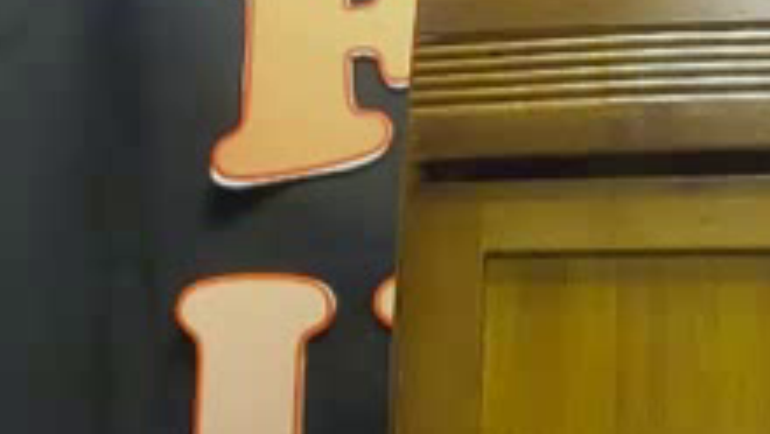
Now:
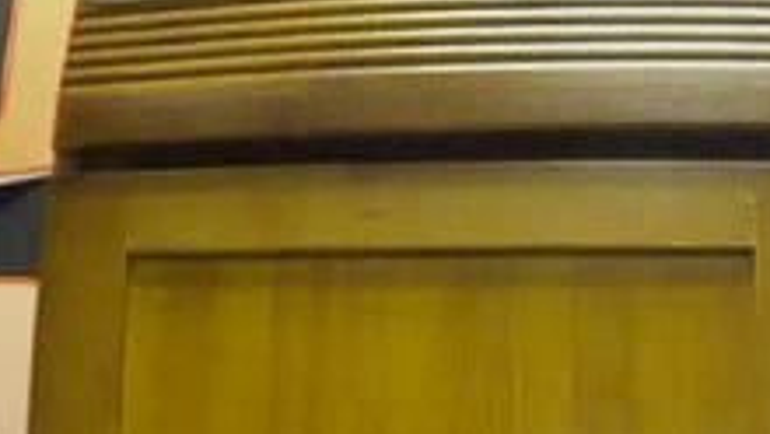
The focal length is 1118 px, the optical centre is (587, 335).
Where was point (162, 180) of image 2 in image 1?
[514, 189]
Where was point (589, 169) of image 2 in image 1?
out of view
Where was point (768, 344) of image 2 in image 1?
out of view
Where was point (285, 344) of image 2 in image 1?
[629, 330]
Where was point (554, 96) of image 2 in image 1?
out of view
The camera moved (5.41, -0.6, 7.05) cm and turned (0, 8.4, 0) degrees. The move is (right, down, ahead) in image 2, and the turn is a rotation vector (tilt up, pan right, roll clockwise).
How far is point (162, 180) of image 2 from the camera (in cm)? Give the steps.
Match in image 1: (514, 189)
Lens distortion: too large to triangulate
Depth ≈ 37.9 cm
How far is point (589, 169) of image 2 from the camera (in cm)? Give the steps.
Match in image 1: out of view, so can't triangulate
Depth ≈ 38.1 cm
